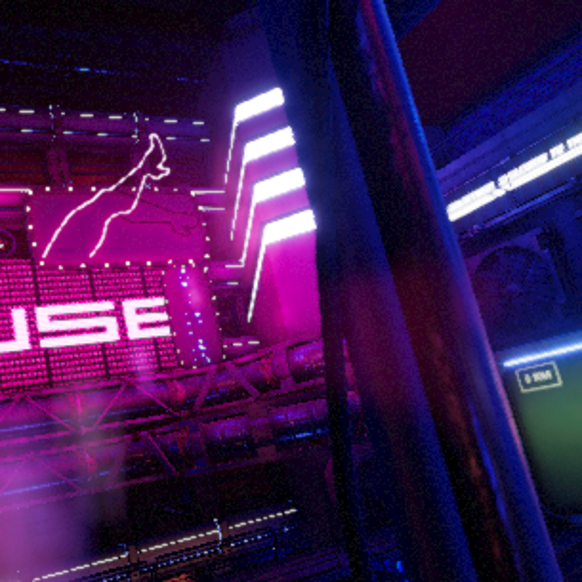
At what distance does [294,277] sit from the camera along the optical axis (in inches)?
1324

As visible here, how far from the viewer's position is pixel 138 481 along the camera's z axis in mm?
25421

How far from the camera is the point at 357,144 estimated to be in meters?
0.69

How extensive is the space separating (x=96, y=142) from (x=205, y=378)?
15.3 meters

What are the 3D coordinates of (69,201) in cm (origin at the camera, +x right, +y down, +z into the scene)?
(-1155, -465, 3033)

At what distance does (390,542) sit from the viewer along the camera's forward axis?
23379 millimetres

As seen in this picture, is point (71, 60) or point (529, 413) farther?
point (71, 60)

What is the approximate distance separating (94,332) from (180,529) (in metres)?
10.7

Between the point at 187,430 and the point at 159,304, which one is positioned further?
the point at 159,304

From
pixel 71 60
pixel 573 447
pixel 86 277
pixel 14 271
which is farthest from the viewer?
pixel 71 60

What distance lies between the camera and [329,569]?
64.7ft

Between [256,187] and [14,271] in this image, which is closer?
[14,271]

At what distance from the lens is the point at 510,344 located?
2767cm

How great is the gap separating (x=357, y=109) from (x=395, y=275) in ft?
0.61

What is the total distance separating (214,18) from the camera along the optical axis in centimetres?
5028

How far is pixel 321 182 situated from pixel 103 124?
3633cm

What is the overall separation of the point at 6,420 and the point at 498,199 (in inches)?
860

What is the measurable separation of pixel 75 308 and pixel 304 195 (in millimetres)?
13787

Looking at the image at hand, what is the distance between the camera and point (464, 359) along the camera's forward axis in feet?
2.07

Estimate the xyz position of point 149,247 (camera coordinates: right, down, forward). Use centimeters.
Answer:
(-774, -233, 3219)

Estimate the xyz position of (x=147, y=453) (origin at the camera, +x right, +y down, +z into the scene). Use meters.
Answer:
(-6.37, 7.17, 25.84)

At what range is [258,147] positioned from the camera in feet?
118

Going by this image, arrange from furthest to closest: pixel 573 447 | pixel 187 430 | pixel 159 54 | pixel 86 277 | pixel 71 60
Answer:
pixel 159 54, pixel 71 60, pixel 86 277, pixel 187 430, pixel 573 447
